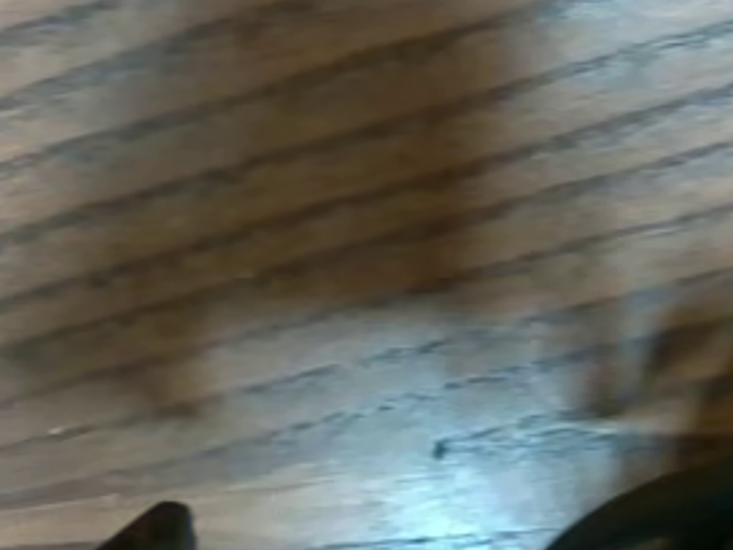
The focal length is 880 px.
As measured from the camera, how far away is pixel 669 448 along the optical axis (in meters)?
0.111

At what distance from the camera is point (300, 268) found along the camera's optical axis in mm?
106

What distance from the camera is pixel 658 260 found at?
0.103m

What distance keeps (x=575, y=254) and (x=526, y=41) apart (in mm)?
26

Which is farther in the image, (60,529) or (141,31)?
(60,529)

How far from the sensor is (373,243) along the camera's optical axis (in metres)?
0.105

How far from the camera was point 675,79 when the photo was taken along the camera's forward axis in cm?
9.6

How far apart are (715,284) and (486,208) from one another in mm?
30

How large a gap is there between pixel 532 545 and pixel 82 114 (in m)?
0.078

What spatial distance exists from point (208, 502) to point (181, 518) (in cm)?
2.4

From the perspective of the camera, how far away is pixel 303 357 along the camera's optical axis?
11.0cm

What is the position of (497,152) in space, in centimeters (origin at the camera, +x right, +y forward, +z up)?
(1.5, 10.0, 1.4)

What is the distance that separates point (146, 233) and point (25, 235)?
0.014m

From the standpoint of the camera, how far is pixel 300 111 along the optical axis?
3.94 inches

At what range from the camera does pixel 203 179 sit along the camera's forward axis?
10.3cm

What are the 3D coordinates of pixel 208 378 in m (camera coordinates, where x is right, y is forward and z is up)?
(-0.019, 0.112, -0.013)

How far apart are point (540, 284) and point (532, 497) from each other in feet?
0.097

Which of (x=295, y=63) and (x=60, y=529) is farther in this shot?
(x=60, y=529)

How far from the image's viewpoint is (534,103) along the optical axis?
0.322ft

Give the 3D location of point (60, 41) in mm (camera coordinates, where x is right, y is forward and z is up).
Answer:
(-34, 99, 26)
